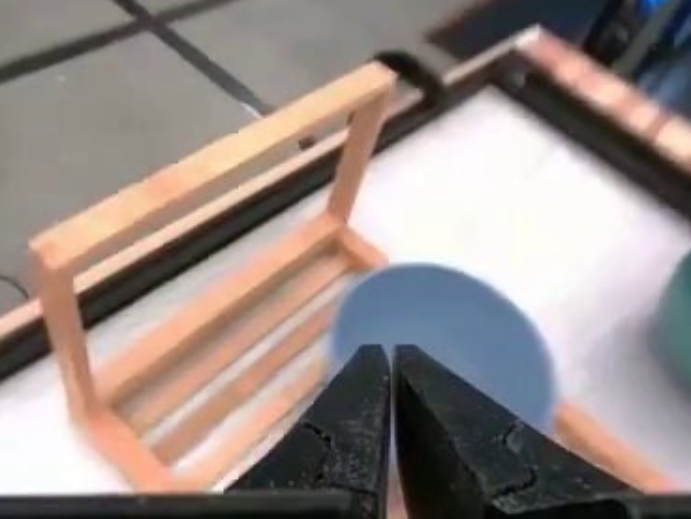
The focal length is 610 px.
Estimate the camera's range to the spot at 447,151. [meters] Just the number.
0.645
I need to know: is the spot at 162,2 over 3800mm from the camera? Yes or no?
no
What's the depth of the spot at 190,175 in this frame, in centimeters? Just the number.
30.2
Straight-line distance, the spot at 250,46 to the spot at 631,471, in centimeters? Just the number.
213.0
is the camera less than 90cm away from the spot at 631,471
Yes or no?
yes
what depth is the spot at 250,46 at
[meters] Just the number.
2.261
